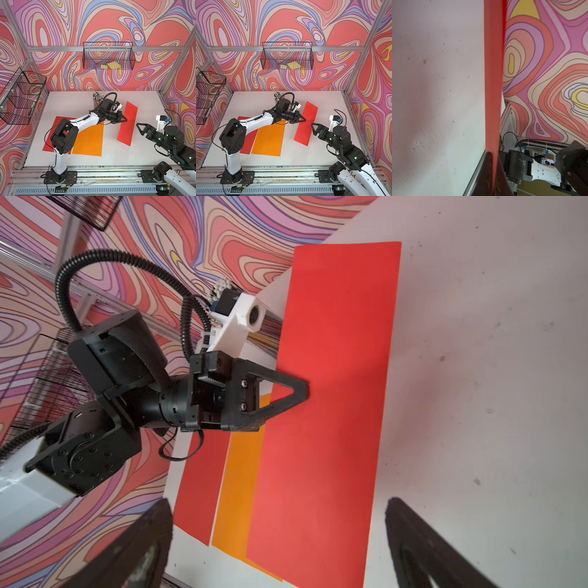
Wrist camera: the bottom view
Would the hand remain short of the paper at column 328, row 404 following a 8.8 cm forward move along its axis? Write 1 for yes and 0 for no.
1
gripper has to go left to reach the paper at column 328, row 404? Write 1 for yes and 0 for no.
0
